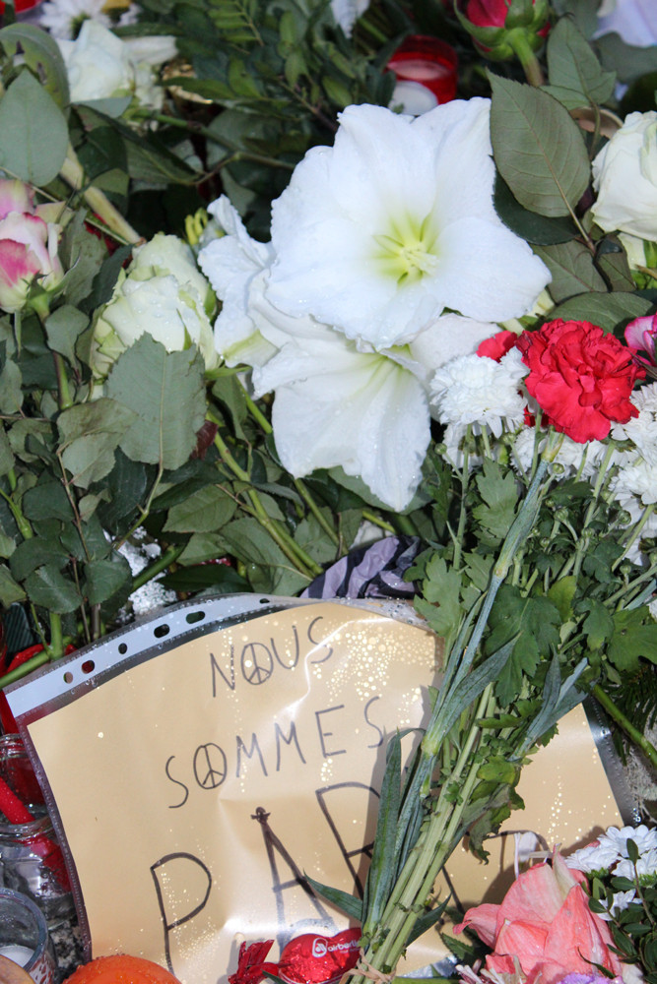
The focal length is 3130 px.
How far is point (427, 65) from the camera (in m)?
1.669
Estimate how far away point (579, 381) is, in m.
1.372
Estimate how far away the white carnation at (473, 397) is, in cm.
139.6
